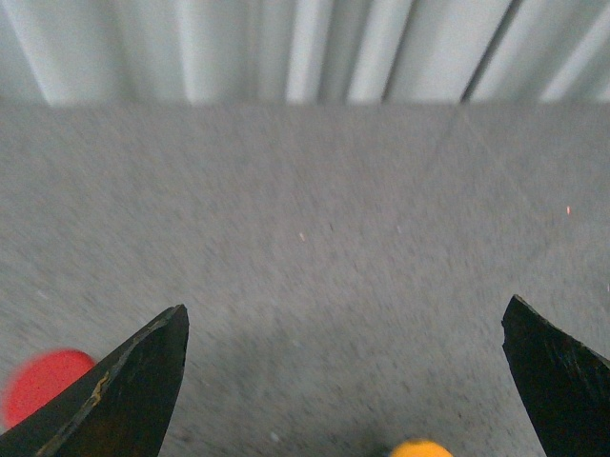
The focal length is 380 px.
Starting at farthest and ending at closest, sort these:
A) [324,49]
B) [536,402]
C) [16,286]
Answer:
[324,49]
[16,286]
[536,402]

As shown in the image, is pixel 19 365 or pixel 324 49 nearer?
pixel 19 365

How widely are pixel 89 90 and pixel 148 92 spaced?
0.06 m

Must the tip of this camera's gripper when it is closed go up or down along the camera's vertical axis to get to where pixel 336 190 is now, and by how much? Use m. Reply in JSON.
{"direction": "up", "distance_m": 0.064}

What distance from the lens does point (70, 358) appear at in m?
0.17

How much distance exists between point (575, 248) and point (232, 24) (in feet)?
1.34

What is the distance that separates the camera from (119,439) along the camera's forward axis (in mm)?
70

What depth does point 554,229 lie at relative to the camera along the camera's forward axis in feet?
1.25

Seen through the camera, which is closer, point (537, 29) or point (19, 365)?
point (19, 365)

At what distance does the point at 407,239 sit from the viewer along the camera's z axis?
0.34 m

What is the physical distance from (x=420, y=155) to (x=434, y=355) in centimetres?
23.4

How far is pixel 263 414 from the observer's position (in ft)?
0.78

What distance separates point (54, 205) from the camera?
0.31m

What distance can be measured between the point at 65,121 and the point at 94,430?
409 mm

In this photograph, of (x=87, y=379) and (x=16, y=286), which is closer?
(x=87, y=379)

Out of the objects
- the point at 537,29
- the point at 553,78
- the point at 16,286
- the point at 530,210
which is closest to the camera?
the point at 16,286

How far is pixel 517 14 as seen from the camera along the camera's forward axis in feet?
1.40

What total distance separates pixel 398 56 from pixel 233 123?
0.21 m

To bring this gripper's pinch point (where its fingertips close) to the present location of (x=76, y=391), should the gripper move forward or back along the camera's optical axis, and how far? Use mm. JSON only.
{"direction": "back", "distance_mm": 34}

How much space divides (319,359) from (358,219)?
13.9 centimetres

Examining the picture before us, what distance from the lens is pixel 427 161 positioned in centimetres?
42.2

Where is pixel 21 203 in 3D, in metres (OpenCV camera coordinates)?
(-0.234, -0.026, 0.311)

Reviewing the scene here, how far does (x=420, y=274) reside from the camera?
322 millimetres

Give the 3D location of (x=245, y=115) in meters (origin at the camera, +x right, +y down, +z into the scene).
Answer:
(-0.067, -0.135, 0.431)

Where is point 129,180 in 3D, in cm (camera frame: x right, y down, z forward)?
(-15.9, -4.9, 34.3)

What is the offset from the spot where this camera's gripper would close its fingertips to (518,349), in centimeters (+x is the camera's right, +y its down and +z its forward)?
(4.4, 0.7, -0.9)

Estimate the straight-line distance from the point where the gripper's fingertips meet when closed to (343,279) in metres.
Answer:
0.21
